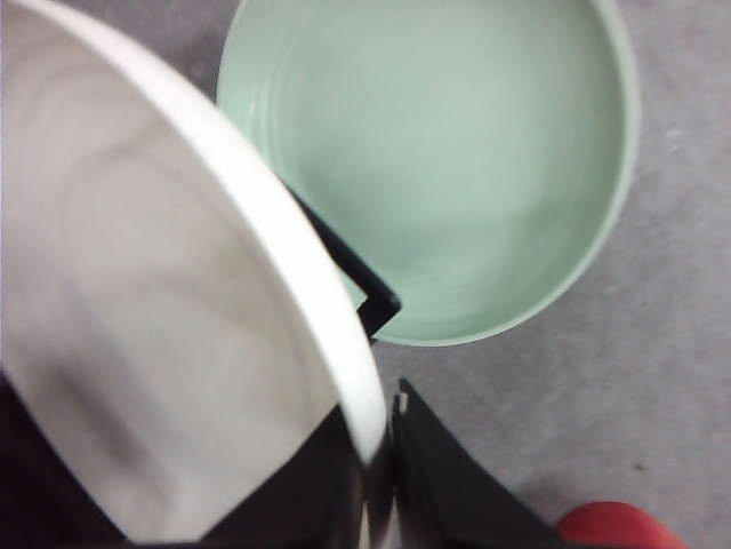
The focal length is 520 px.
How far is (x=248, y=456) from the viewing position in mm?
171

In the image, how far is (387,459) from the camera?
0.354 ft

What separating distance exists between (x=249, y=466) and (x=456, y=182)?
0.167 metres

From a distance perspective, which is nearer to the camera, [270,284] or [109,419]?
[270,284]

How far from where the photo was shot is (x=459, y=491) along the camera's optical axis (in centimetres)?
8.0

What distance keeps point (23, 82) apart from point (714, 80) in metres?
0.548

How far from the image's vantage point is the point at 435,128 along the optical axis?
0.263m

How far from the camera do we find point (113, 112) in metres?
0.144

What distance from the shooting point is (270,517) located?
0.073 m

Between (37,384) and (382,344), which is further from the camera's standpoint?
(382,344)

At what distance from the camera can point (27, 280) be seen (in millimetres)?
197

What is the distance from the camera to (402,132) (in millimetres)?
271

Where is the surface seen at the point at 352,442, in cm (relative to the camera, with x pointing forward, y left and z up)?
(9.6, 0.5, -3.1)

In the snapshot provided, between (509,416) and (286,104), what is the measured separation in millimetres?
228

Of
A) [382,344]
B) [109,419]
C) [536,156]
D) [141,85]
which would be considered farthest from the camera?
[382,344]

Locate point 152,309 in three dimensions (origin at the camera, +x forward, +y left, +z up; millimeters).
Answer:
(171, 75, -12)

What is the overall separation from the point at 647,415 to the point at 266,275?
0.308 metres

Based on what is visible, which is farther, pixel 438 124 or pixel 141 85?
pixel 438 124

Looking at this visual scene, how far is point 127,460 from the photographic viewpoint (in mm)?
212

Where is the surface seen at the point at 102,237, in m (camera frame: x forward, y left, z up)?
(0.170, 0.090, 0.012)

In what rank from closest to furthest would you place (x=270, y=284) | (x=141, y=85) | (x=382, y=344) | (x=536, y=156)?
(x=141, y=85)
(x=270, y=284)
(x=536, y=156)
(x=382, y=344)

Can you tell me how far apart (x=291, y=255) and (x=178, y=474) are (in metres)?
0.143

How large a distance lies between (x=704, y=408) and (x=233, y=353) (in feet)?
1.130
